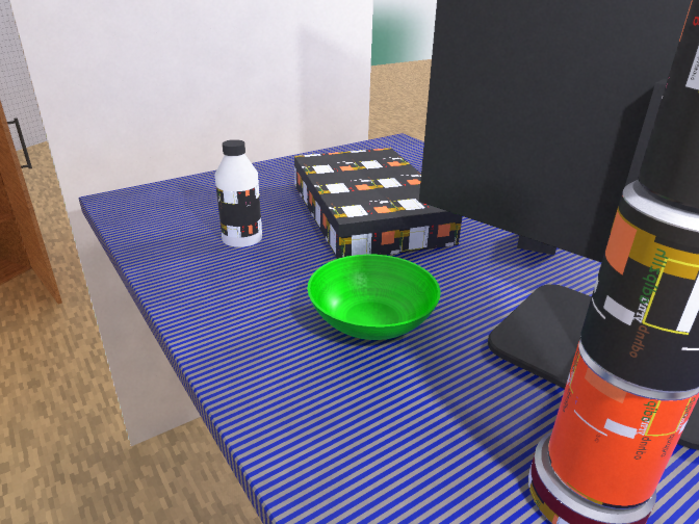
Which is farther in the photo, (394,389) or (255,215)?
(255,215)

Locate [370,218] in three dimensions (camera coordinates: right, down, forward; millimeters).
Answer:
(28, -58, 715)

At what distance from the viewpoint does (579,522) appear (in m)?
0.376

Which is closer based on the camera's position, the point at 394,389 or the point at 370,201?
the point at 394,389

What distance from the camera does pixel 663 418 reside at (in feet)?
1.061

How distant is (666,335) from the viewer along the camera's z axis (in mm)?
292

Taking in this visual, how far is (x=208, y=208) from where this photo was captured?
2.858 ft

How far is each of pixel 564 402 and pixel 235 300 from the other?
0.396 m

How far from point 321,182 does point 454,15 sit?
1.132 feet

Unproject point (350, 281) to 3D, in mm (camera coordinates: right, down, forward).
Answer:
(0, 23, 649)

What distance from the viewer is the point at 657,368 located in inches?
11.93

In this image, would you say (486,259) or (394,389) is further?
(486,259)

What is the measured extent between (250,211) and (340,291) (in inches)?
7.62

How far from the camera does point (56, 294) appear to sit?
1898 mm

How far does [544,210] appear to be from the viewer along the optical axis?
1.813 ft

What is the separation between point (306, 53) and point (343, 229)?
2.127 ft

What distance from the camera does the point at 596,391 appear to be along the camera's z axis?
0.338m

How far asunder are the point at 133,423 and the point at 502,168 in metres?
1.176

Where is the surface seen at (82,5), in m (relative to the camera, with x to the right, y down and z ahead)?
(-0.459, -0.441, 0.915)

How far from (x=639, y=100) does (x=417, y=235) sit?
0.341 m

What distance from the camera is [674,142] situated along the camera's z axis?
0.868 ft
